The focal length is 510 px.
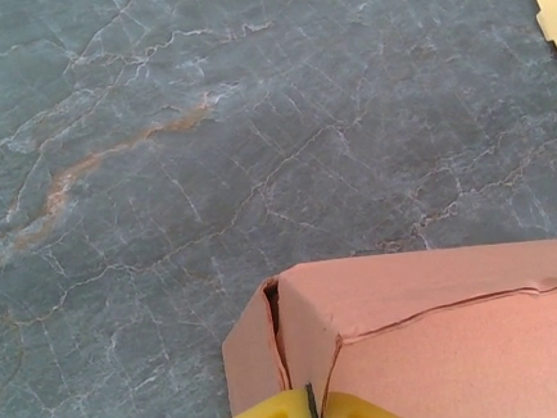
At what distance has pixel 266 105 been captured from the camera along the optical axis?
9.56 inches

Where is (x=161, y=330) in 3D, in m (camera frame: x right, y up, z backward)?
(-0.045, -0.047, -0.196)

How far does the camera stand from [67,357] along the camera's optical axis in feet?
0.613

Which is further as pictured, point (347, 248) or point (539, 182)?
point (539, 182)

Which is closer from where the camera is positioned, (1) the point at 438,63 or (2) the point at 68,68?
(2) the point at 68,68

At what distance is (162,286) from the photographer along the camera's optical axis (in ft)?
0.665

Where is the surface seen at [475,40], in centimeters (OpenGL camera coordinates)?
(11.3, 9.7, -28.6)

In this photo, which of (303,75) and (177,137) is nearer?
(177,137)

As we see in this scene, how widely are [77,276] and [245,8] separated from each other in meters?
0.155

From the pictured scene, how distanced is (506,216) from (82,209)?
196 mm

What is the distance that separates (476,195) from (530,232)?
33 mm

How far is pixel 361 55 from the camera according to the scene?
0.265m

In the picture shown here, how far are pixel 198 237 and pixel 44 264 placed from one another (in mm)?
59

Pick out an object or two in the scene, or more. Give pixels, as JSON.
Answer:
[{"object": "paper box", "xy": [511, 336]}]

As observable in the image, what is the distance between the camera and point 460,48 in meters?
0.282

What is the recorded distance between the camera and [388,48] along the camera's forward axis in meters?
0.271

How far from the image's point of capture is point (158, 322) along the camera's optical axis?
0.197 metres

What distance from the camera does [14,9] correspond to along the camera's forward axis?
0.778 feet
